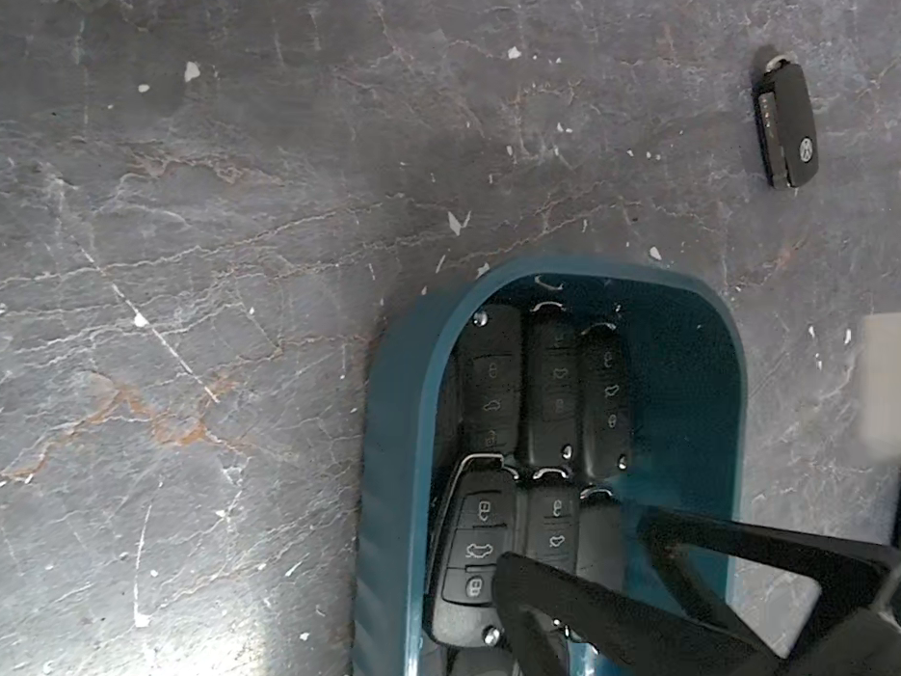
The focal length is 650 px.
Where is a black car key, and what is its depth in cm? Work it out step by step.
Position in the image: (604, 354)
Edges: (605, 324), (606, 479)
Size in pixels = sqrt((606 - 605)^2 + (479 - 324)^2) = 155 px
Physical size ≈ 6.8 cm
Depth = focal length * physical size / size in pixels = 650 * 6.8 / 155 = 28.5 cm
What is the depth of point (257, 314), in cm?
23.0
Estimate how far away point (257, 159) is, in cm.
22.5
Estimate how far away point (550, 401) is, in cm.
27.9
